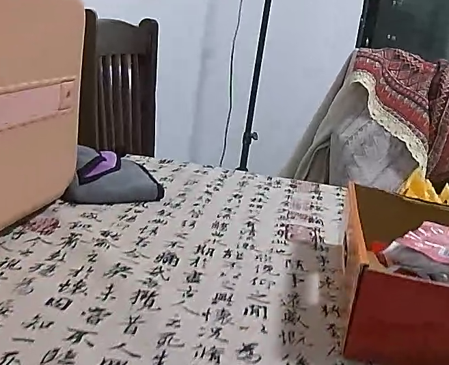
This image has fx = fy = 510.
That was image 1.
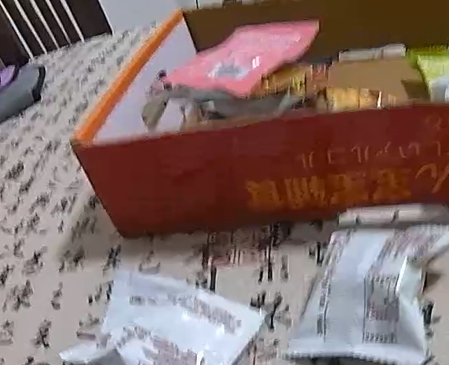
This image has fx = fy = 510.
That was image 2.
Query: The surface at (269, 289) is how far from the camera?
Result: 245mm
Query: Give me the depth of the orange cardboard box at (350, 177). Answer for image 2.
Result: 250mm
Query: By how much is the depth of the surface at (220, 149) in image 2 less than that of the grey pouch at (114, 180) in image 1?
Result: 367mm
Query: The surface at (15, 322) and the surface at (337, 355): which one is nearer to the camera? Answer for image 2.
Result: the surface at (337, 355)
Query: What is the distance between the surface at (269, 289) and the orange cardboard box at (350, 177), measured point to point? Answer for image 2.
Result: 69mm
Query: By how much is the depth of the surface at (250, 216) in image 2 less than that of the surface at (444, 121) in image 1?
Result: 888mm
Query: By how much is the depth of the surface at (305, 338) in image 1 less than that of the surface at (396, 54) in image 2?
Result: 71mm
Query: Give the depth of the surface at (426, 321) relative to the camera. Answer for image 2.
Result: 204mm
